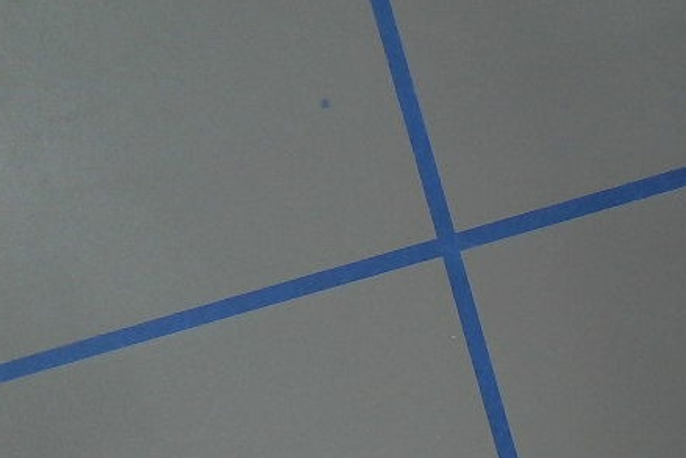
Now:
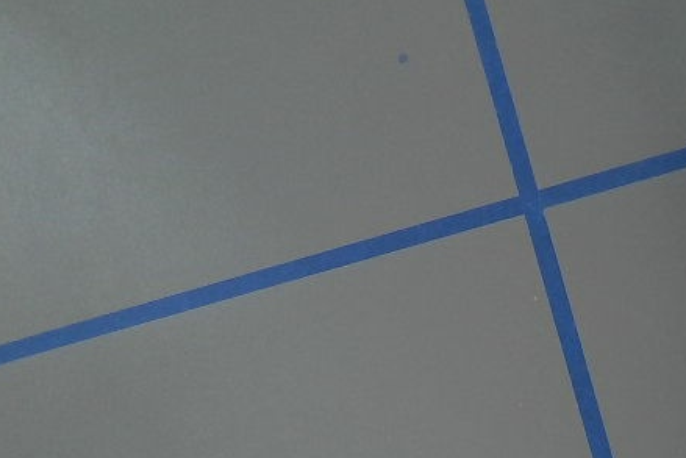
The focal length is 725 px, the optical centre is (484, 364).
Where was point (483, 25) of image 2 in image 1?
[402, 72]
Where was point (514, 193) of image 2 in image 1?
[433, 235]
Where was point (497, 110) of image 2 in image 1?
[416, 155]
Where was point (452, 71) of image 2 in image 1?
[372, 116]
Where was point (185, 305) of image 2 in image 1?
[120, 342]
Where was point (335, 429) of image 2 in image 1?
out of view
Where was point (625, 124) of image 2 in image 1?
[538, 169]
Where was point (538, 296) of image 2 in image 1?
[455, 334]
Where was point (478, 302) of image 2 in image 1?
[399, 339]
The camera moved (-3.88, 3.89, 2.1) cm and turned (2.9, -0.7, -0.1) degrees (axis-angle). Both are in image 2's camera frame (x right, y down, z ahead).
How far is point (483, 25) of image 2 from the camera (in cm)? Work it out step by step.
Match in image 1: (402, 72)
Lens distortion: small
Without the rotation = (402, 72) rotated by (-2.9, 0.7, 0.1) degrees = (413, 114)
Parallax in y = 114 - 25 = 89 px
Pixels from centre = 114 - 364 = -250 px
Depth = (focal length · move down - pixels from centre · move ahead) / parallax = (725 · 3.89 - (-250) · 2.1) / 89 = (2820.25 - (-525)) / 89 = 3345.25 / 89 = 37.6 cm
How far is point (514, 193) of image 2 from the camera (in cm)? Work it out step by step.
Match in image 1: (433, 235)
Lens distortion: small
Without the rotation = (433, 235) rotated by (-2.9, 0.7, 0.1) degrees = (442, 273)
Parallax in y = 273 - 193 = 80 px
Pixels from centre = 273 - 364 = -91 px
Depth = (focal length · move down - pixels from centre · move ahead) / parallax = (725 · 3.89 - (-91) · 2.1) / 80 = (2820.25 - (-191.1)) / 80 = 3011.35 / 80 = 37.6 cm
